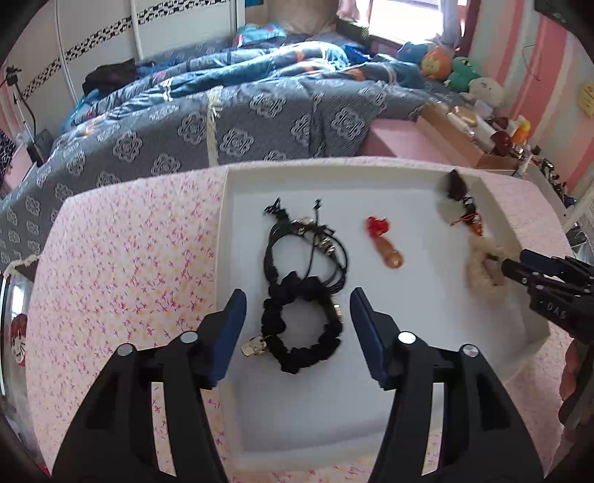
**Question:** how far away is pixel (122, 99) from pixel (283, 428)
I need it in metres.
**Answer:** My estimate is 1.515 m.

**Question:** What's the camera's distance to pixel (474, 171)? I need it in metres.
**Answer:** Depth: 0.301 m.

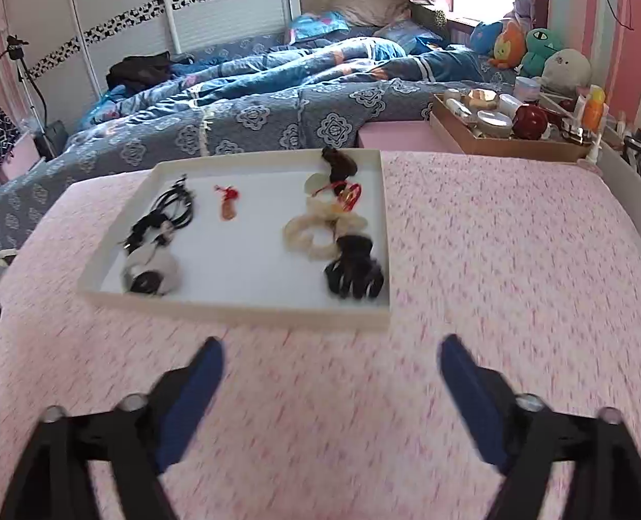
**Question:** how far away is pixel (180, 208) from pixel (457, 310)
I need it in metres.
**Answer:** My estimate is 0.355 m.

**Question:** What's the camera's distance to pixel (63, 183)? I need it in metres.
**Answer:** Depth: 0.735 m.

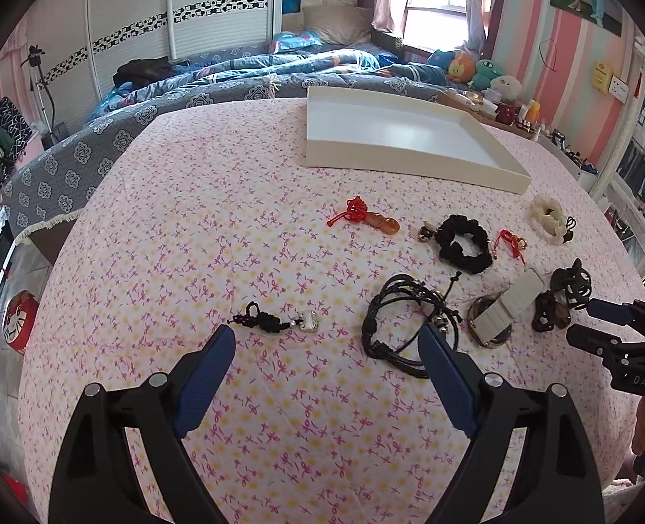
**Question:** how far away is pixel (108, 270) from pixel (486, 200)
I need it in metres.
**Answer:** My estimate is 0.422 m.

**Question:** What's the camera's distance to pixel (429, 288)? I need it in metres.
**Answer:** Depth: 0.191 m.

